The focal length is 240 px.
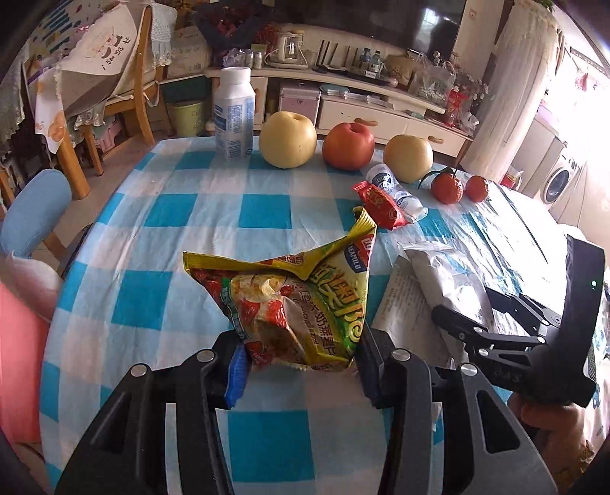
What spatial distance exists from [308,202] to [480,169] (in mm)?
1775

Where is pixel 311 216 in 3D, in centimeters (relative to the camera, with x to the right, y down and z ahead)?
(0.5, -3.9, 25.6)

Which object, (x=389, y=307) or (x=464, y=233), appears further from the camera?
(x=464, y=233)

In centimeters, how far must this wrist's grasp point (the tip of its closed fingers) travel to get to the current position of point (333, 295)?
4.2

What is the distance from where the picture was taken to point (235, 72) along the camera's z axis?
0.215 metres

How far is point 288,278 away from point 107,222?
0.834ft

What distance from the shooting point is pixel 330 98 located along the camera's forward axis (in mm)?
1079

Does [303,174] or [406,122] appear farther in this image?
[406,122]

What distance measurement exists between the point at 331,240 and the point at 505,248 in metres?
0.314

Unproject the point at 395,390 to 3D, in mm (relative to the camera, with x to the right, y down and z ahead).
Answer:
(29, 46, 64)

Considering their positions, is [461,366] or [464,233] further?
[464,233]

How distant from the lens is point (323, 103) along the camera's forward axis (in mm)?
1091

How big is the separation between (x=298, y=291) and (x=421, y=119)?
5.156 feet

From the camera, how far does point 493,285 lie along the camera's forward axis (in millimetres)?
236

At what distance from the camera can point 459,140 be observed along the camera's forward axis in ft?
4.244

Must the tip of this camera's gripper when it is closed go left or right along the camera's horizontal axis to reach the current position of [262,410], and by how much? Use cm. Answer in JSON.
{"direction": "left", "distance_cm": 3.0}

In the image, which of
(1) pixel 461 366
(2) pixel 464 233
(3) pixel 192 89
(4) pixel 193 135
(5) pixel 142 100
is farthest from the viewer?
(4) pixel 193 135

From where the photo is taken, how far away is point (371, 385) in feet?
0.231

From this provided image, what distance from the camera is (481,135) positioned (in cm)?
119.4

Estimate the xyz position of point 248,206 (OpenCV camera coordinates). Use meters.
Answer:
(-0.065, -0.051, 0.253)

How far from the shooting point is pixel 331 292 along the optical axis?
94 mm

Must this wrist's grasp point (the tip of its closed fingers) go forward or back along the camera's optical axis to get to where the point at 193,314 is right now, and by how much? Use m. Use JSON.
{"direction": "forward", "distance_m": 0.037}

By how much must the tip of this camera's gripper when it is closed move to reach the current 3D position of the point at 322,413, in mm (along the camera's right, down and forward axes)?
(11, 78, 5)

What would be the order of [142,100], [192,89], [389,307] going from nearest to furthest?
1. [389,307]
2. [142,100]
3. [192,89]

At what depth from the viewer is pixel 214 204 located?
0.248 meters

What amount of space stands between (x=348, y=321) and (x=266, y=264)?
0.137 feet
